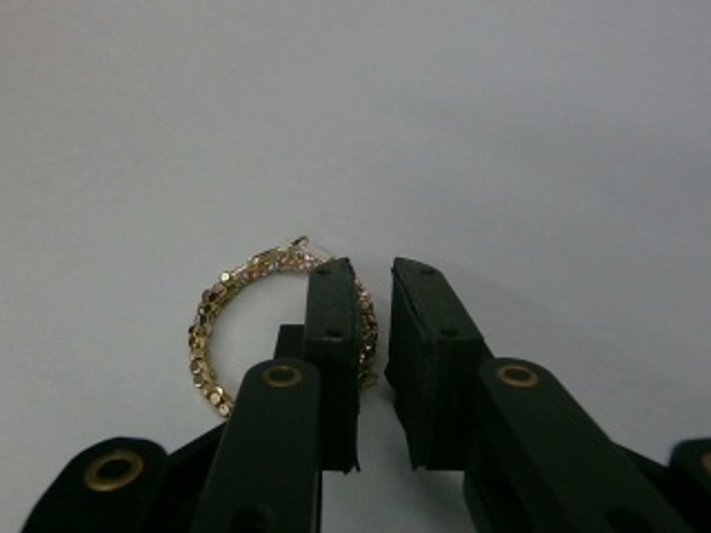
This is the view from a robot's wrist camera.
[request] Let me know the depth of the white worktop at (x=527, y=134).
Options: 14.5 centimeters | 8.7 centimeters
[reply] 14.5 centimeters
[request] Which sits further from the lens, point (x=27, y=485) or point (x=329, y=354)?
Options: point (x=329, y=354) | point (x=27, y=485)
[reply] point (x=27, y=485)
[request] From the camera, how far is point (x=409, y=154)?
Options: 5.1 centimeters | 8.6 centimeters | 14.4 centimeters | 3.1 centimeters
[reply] 14.4 centimeters
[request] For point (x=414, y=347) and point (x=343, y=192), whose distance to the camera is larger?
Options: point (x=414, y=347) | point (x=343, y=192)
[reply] point (x=343, y=192)
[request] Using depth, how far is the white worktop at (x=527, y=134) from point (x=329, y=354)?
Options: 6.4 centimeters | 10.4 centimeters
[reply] 10.4 centimeters
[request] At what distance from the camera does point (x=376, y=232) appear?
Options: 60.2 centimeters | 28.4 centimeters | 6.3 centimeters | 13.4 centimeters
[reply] 13.4 centimeters
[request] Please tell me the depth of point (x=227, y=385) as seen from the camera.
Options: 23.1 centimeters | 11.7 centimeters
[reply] 11.7 centimeters
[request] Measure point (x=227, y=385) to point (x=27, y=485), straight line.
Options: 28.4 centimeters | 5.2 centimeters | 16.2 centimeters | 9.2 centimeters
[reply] 5.2 centimeters
